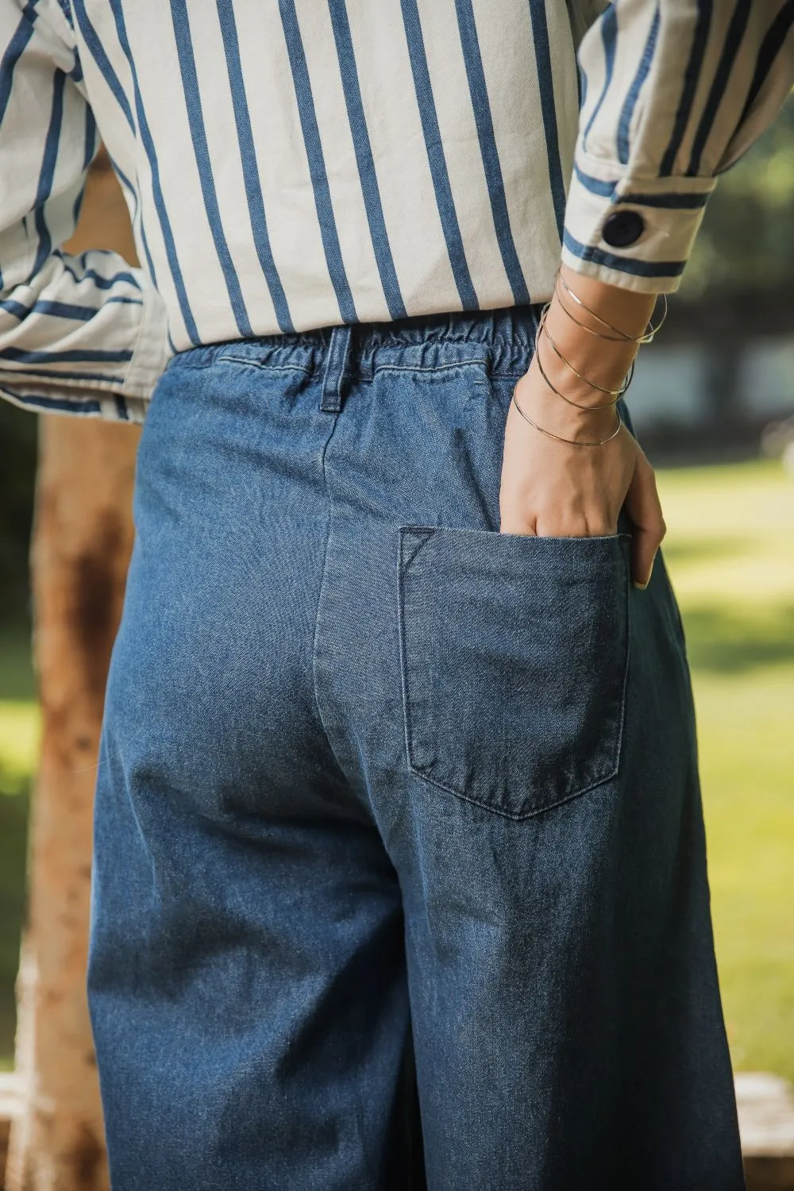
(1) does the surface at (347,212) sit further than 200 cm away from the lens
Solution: No.
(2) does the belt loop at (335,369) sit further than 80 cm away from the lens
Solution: Yes.
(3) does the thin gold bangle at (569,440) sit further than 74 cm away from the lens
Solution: Yes.
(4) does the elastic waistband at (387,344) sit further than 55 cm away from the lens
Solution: Yes.
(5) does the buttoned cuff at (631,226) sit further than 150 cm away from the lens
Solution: No.
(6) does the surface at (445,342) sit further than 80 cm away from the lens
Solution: Yes.
